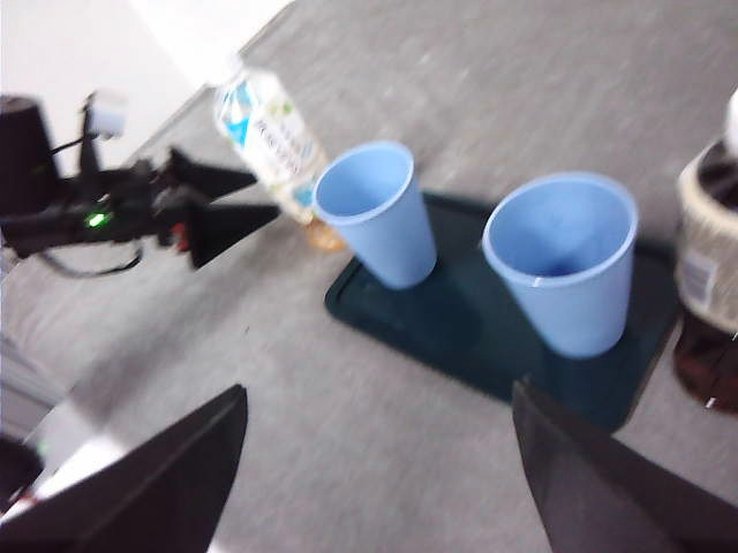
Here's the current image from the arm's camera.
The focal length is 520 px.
Relative to where the gripper currently aims, the bottle at (262, 123) lies 3.7 in left and 1.3 in up.
The fingertips would draw even with the bottle at (262, 123) after a forward move of 13.1 in.
Taken left-right from the claw, the blue cup at (559, 236) is located 4.8 in right.
Along where the gripper points, the separation between its tips and the blue cup at (559, 236) is 9.3 in.
